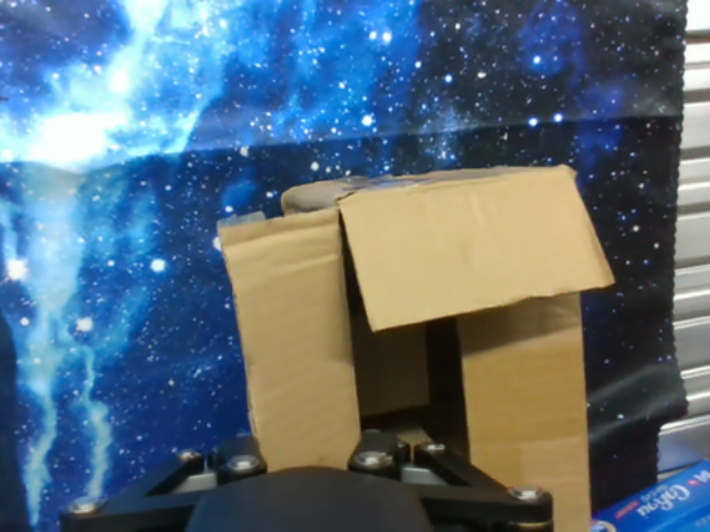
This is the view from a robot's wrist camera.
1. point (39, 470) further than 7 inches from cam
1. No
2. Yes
2
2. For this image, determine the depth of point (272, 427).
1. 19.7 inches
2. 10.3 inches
2
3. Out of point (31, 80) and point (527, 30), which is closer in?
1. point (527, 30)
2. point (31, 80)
2
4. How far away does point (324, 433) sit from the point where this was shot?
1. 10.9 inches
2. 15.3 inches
1
